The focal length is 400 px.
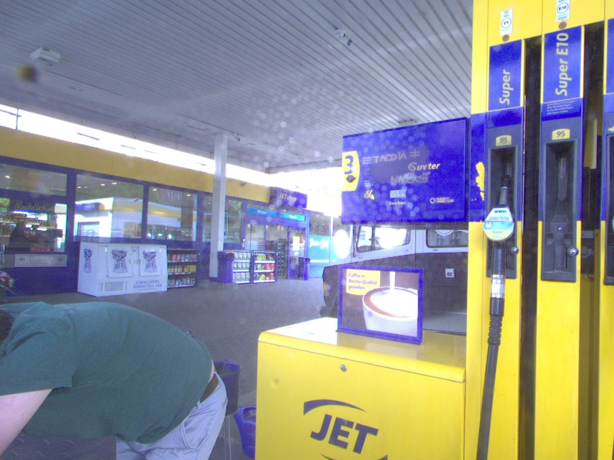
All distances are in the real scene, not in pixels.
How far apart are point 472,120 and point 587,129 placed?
1.20 feet

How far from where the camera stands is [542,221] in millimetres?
1112

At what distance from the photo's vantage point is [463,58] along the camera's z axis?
115cm

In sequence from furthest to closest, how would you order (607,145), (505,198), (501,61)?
(505,198) > (501,61) > (607,145)

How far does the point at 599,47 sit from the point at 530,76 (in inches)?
9.0

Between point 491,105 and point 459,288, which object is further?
point 459,288

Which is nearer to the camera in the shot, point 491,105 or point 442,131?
point 491,105

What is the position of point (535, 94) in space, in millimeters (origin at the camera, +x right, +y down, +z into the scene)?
(662, -368, 1101)

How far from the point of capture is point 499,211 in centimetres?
106

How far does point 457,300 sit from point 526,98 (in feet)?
14.0

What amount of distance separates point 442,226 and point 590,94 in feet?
1.94

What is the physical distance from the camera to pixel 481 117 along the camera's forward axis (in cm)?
134

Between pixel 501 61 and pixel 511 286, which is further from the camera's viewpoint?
pixel 511 286

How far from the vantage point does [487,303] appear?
16.0 feet

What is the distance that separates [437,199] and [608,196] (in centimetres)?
44

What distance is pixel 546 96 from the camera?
4.24 feet

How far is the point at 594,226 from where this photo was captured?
95 centimetres

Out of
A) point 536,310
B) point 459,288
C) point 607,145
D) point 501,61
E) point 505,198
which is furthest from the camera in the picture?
point 459,288

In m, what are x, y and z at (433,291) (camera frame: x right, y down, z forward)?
(1.76, 0.80, 5.30)

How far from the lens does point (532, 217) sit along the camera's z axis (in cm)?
123

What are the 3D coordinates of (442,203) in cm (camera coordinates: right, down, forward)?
(43, -8, 120)

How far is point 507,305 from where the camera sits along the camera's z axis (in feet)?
15.5

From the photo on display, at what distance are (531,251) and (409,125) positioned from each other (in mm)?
557
